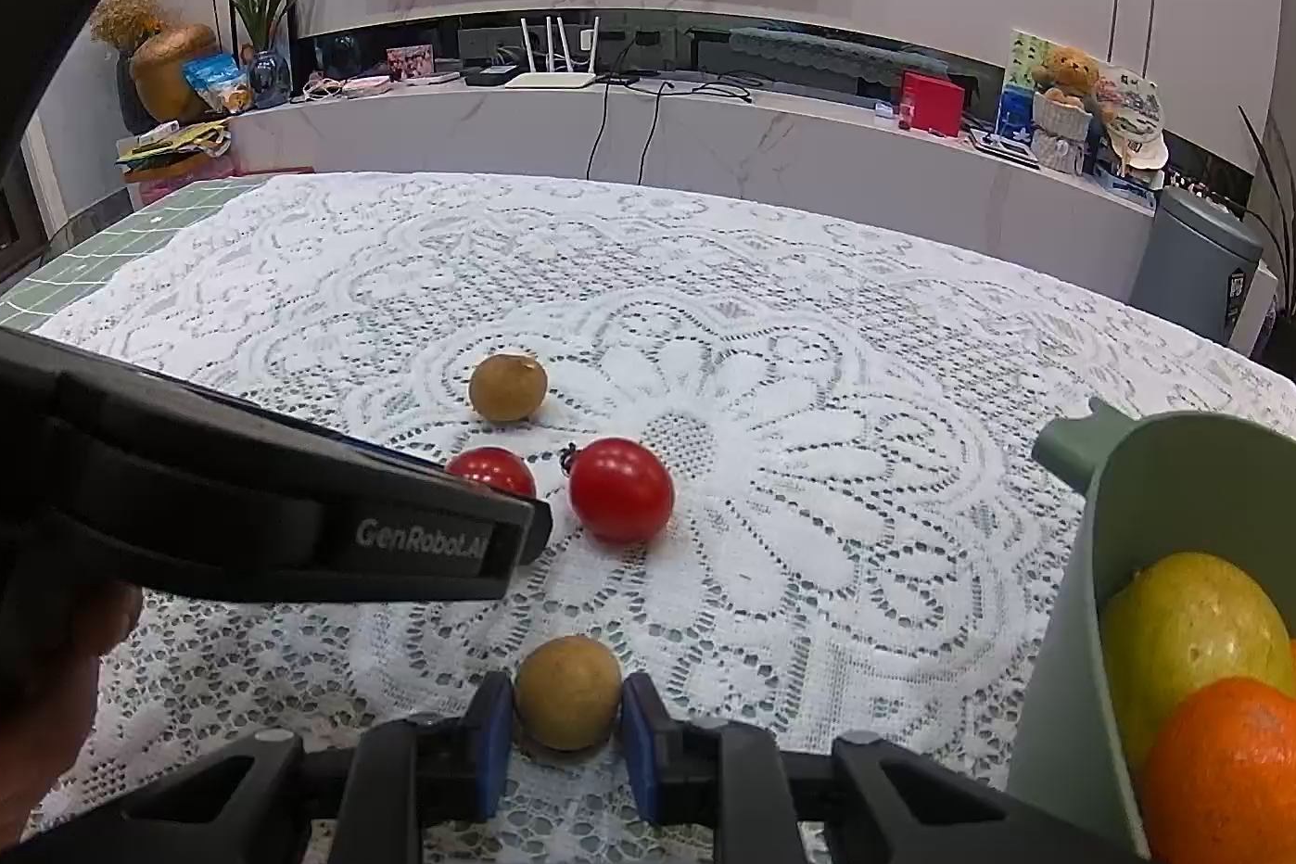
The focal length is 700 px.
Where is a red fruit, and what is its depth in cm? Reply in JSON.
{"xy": [617, 481], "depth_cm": 19.6}
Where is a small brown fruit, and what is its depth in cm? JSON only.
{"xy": [571, 678], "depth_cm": 14.2}
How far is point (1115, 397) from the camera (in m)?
0.270
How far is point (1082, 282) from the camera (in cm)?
112.9
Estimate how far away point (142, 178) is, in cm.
165.9
